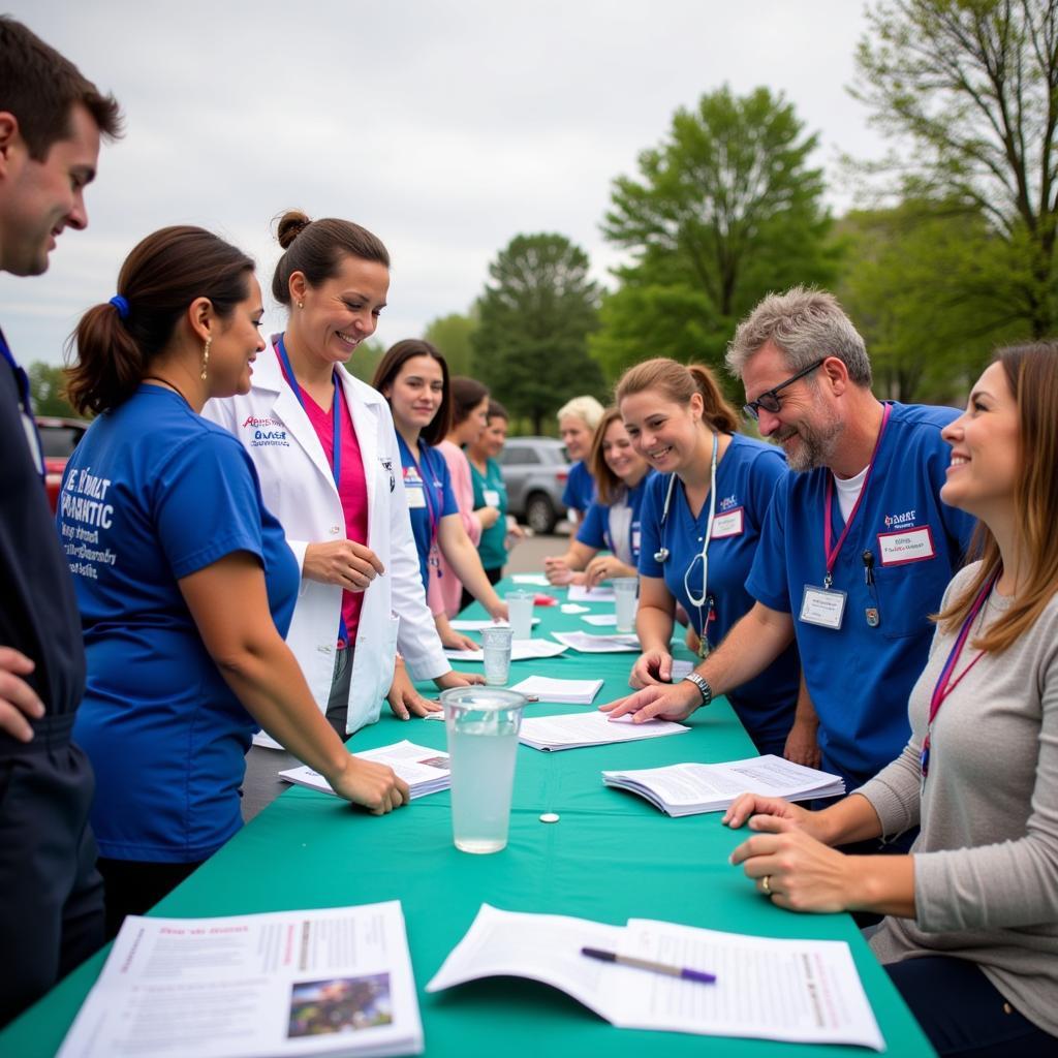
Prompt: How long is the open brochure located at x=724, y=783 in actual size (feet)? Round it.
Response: 1

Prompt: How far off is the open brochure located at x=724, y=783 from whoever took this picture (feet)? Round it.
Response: 5

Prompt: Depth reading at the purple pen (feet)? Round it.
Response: 4

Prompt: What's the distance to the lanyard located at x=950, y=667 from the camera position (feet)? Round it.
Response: 5

